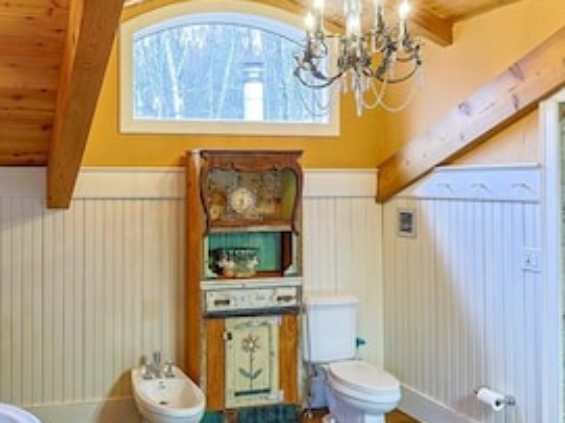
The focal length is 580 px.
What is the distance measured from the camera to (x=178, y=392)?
135 inches

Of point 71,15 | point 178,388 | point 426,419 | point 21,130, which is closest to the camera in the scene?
point 71,15

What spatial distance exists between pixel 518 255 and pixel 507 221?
182 millimetres

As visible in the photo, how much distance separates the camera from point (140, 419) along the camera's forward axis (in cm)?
374

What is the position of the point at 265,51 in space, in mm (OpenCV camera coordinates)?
(-146, -1155, 4185)

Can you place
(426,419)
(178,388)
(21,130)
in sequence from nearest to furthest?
(21,130) → (178,388) → (426,419)

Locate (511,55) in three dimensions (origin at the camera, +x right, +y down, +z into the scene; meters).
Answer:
(1.19, -0.87, 3.52)

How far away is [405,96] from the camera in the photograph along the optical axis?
432 centimetres

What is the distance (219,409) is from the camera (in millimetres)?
3613

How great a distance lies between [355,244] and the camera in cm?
444

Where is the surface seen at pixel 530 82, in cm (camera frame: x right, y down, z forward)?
(118, -66, 324)

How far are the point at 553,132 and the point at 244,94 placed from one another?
6.01ft

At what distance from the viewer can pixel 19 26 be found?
2.14 meters

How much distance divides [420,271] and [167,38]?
2.29 metres

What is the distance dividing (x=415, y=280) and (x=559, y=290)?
3.55ft

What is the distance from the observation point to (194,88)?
12.9 feet

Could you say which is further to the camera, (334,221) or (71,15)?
(334,221)

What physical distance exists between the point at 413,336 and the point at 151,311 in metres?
1.77

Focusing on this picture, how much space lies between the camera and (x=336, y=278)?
14.4 ft

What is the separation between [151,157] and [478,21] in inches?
83.7

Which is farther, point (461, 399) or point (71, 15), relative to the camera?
point (461, 399)

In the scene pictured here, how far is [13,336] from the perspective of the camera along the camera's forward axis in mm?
3369
